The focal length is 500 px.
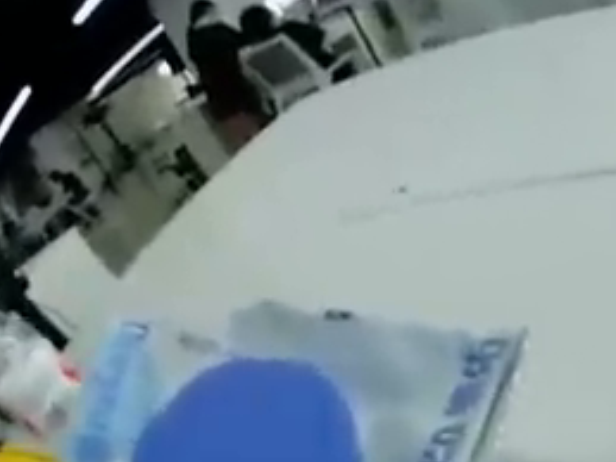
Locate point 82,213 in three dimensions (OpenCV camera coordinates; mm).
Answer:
(-2650, -328, 5435)

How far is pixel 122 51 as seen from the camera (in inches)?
211.55

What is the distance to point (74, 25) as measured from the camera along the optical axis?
5146 millimetres

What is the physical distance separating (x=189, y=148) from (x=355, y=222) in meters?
4.307

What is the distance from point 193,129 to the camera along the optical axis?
14.232 feet

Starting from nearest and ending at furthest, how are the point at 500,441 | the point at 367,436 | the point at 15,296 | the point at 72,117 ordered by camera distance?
1. the point at 367,436
2. the point at 500,441
3. the point at 15,296
4. the point at 72,117

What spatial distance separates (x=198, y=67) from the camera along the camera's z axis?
11.293 ft

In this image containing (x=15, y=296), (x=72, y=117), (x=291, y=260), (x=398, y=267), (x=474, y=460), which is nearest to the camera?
(x=474, y=460)

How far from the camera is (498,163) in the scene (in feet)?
1.260

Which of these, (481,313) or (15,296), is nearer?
(481,313)

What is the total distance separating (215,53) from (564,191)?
3.416 m

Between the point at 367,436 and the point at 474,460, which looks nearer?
the point at 474,460

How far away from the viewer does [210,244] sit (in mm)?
612

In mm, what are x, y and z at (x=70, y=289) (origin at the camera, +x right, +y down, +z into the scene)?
(-992, 184, 1893)

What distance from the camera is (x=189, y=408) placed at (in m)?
0.200

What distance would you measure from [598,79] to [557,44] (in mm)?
205

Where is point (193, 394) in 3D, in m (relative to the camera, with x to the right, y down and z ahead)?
(-0.051, 0.068, 0.205)

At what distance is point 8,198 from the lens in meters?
5.038

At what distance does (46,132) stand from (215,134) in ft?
8.281

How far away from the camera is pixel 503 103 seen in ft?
1.626

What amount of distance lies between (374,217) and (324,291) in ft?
0.294

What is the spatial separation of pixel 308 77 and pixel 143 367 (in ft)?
9.023

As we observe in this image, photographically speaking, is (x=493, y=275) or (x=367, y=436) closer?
(x=367, y=436)
